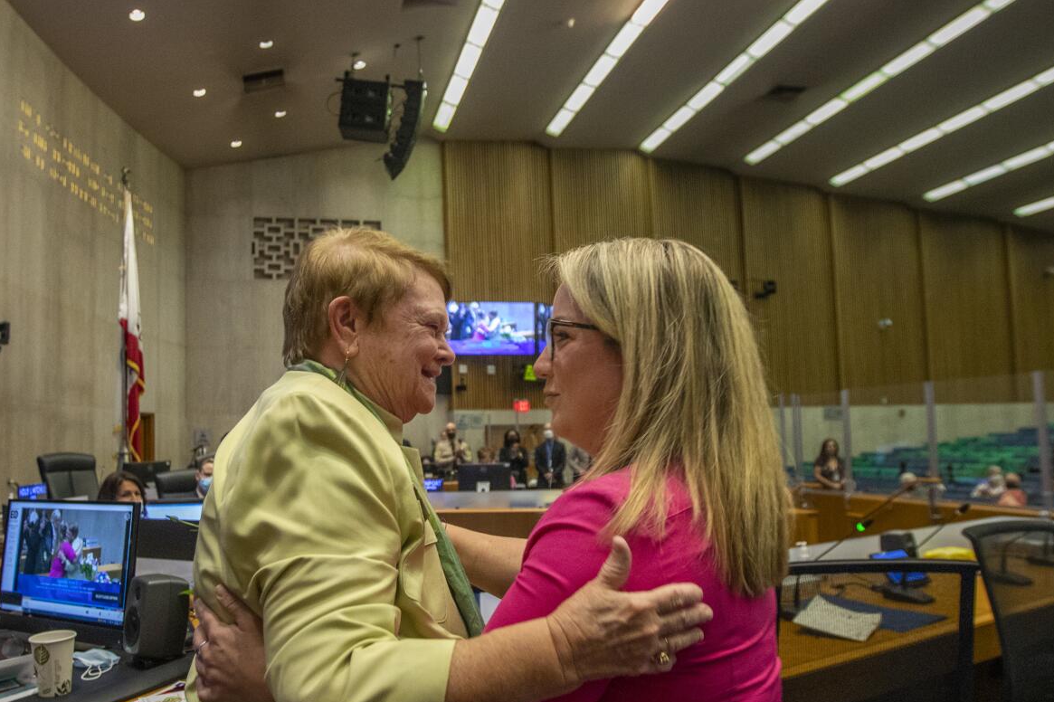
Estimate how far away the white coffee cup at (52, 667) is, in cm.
168.0
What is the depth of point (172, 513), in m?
2.647
